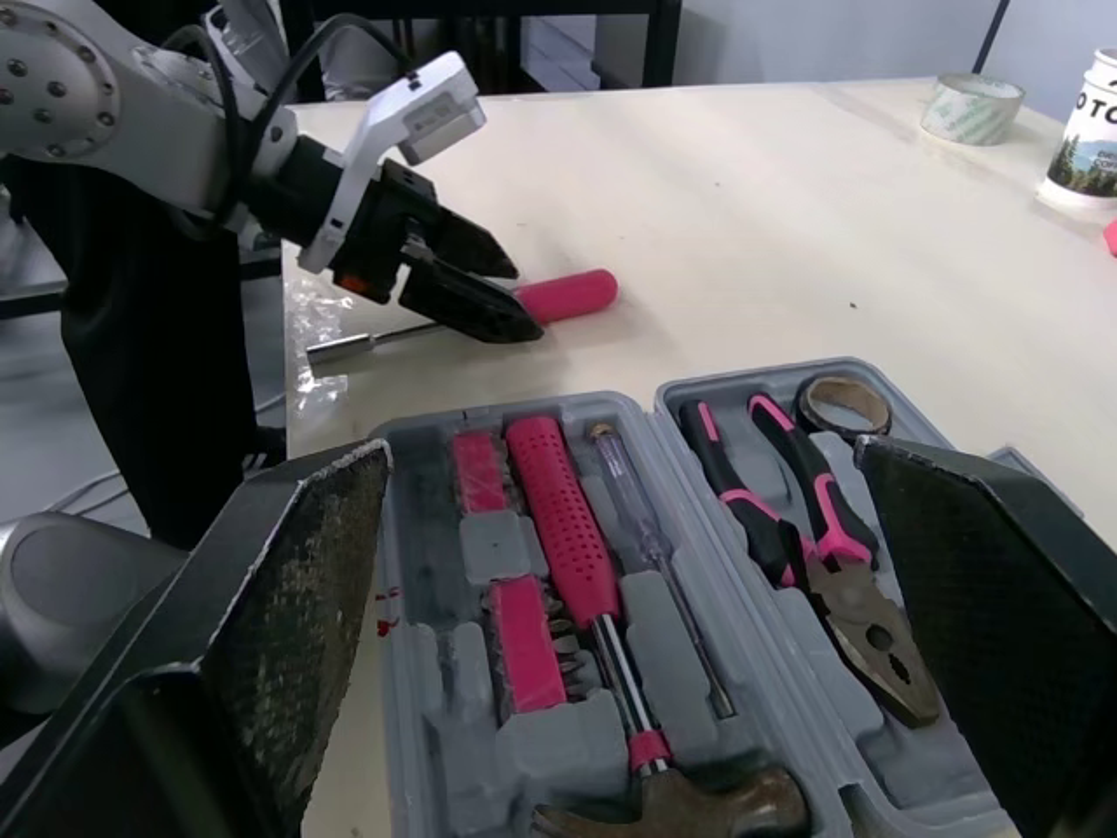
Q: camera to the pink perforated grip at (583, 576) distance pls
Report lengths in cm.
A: 23.6 centimeters
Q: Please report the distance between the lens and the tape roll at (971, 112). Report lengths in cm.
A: 62.0 centimeters
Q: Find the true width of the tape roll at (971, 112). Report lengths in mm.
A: 73 millimeters
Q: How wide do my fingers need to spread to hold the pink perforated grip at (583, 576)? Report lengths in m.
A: 0.021 meters
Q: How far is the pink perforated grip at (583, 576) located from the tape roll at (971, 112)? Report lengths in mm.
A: 632 millimeters
